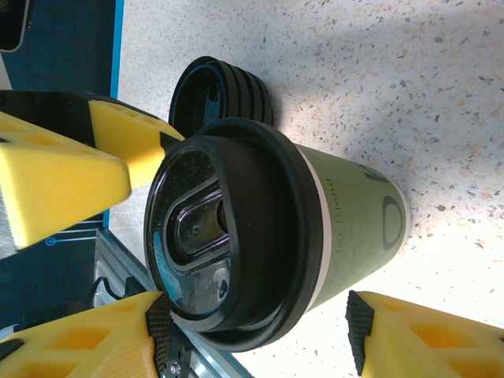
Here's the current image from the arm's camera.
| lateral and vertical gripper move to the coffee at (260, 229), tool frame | right by 0.1 cm, up by 2.3 cm |
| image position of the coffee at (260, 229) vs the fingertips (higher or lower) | higher |
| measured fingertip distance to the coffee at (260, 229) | 2.4 cm |
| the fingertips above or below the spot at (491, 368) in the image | above |
